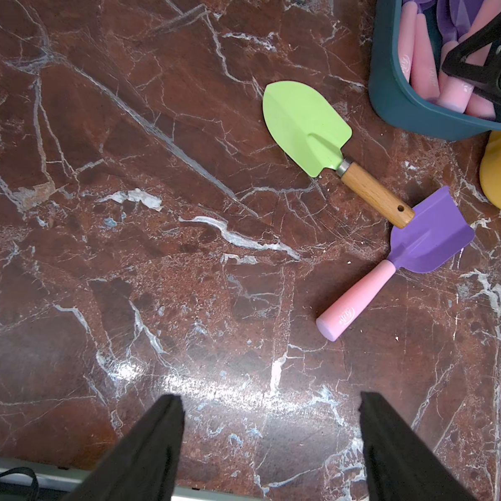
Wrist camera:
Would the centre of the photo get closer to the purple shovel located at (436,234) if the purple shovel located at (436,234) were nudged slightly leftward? yes
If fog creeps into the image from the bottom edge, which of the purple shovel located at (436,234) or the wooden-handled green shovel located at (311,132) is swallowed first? the purple shovel
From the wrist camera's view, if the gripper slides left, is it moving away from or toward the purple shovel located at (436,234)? away from
